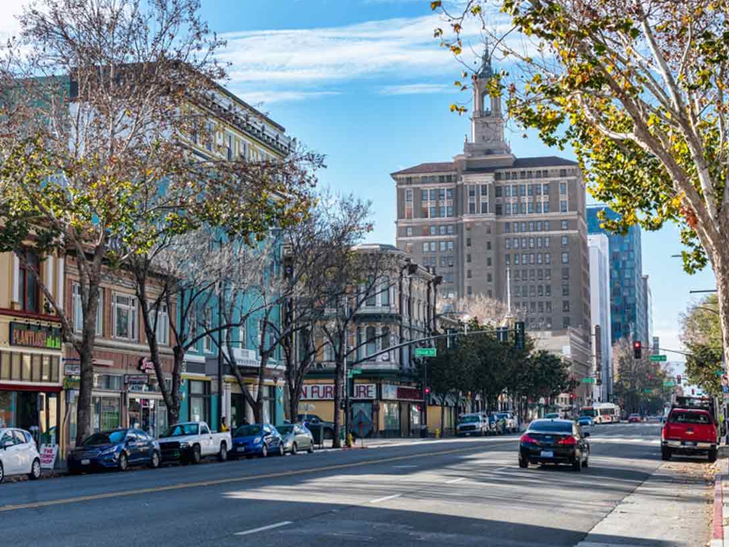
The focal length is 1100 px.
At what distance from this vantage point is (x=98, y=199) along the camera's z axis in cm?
3260

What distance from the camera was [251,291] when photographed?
6003cm

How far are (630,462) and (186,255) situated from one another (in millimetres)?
19036

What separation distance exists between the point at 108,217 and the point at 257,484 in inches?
468

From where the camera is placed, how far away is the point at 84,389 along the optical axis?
36.2 meters

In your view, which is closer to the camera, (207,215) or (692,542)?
(692,542)

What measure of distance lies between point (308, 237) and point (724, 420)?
25477 millimetres

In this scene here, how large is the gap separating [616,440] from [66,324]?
137ft

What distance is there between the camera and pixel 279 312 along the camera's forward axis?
6903cm

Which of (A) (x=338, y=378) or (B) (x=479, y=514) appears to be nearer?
(B) (x=479, y=514)

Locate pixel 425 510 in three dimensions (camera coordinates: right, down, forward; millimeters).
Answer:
(1051, 4099, 19073)

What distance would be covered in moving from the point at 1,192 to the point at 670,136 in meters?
19.8

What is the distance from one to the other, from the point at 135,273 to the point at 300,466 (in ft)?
37.2

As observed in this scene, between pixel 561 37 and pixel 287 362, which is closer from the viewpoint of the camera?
pixel 561 37

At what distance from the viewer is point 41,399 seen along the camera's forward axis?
4407 cm

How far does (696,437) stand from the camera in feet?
141

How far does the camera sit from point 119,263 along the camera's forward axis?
121 feet

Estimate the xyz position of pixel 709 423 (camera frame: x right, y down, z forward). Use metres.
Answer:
(13.41, 5.83, 43.15)

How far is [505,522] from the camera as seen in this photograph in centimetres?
1780

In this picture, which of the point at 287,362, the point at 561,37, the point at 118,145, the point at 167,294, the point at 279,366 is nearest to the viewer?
the point at 561,37

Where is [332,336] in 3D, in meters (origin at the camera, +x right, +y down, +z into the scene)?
(-2.25, 4.37, 76.54)

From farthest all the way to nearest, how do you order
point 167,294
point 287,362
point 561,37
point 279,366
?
1. point 279,366
2. point 287,362
3. point 167,294
4. point 561,37

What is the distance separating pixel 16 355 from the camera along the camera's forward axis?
42.6 meters
